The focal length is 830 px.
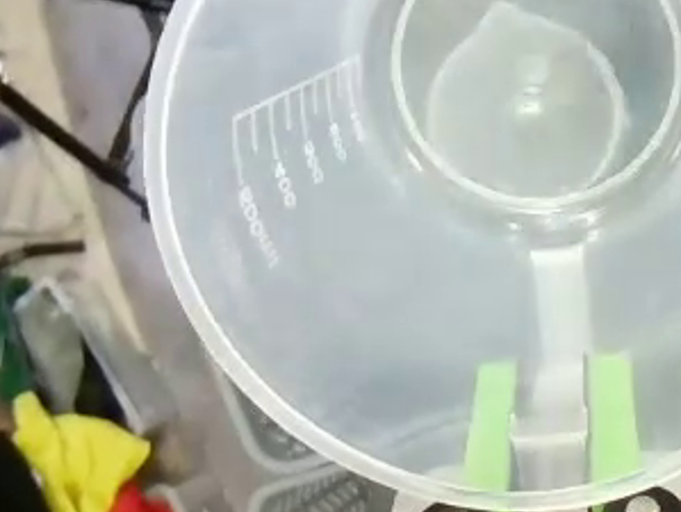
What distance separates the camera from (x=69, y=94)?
1768 millimetres

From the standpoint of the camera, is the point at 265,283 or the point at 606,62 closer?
the point at 265,283

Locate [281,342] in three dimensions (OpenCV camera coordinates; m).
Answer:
(-0.009, 0.013, 0.121)

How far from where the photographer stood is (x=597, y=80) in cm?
16.9

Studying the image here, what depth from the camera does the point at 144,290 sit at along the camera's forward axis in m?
1.741

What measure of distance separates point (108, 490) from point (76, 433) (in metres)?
0.133

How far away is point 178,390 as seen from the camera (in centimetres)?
172.3

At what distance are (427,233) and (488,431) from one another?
57mm

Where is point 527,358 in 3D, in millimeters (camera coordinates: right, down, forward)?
(32, 18, 141)

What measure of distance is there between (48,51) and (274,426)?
155.3 cm

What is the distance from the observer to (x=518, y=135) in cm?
17.7

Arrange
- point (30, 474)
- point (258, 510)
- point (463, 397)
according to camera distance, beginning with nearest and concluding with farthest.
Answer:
point (463, 397), point (258, 510), point (30, 474)

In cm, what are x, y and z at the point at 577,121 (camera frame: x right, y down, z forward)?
(5.1, -2.9, 17.3)

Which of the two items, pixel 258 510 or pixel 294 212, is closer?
pixel 294 212

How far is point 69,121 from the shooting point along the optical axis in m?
1.773

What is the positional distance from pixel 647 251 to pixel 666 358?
0.110 ft

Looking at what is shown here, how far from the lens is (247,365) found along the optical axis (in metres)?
0.113

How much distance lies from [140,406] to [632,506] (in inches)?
65.46

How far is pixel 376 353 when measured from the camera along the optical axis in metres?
0.134

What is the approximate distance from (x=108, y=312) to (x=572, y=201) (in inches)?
66.52

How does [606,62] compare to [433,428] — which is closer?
[433,428]

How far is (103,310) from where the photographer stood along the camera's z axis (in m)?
1.766

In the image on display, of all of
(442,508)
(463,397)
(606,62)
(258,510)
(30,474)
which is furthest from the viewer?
(30,474)
